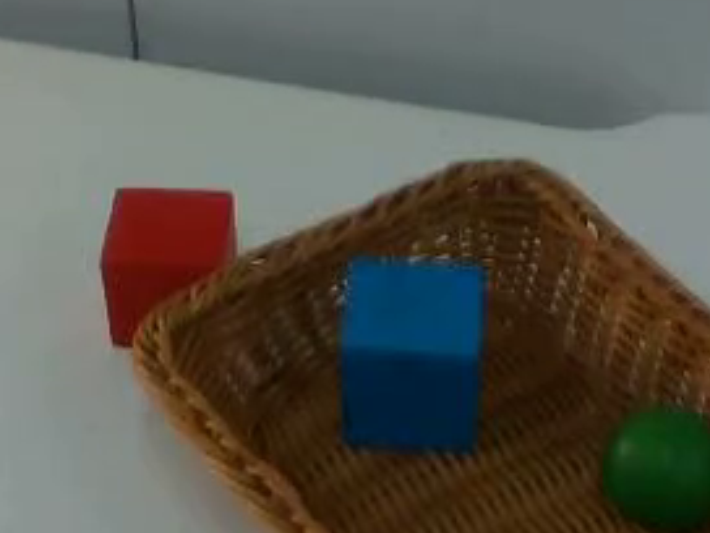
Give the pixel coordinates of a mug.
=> I can't find the mug in this picture.
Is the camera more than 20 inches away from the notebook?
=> I can't tell, because I don't see any notebook.
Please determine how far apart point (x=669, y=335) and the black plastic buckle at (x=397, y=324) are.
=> I don't see any black plastic buckle in this image.
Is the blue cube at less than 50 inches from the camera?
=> Yes.
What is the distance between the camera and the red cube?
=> About 24.6 inches.
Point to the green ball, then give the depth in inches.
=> (x=669, y=471), 21.4 inches
